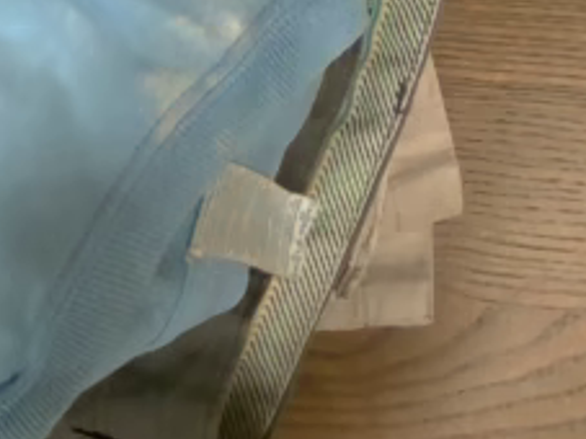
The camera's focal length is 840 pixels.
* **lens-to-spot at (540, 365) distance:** 32.9 cm
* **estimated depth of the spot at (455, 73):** 33.2 cm
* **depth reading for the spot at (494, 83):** 33.0 cm
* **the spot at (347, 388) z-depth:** 33.7 cm
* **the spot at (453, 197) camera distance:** 31.7 cm
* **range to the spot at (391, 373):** 33.5 cm
